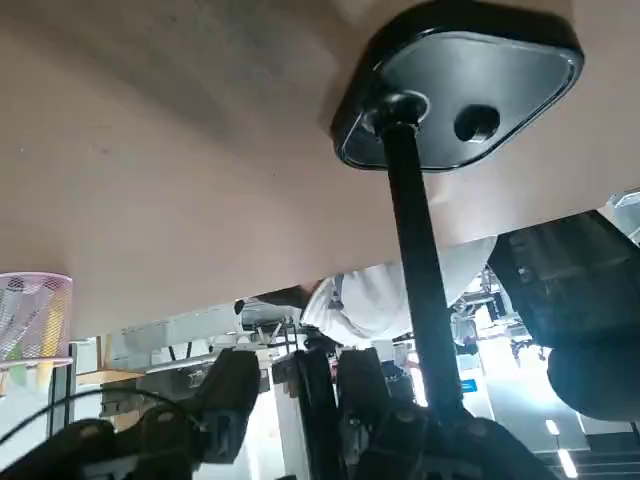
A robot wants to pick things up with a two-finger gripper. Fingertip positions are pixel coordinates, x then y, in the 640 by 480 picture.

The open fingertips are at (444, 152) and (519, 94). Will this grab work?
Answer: No

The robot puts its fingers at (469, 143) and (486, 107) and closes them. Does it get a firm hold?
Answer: Yes

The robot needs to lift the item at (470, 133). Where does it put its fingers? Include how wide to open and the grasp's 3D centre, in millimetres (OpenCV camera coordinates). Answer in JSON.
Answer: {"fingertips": [[473, 97], [482, 150]], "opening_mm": 64, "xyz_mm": [98, -74, 242]}

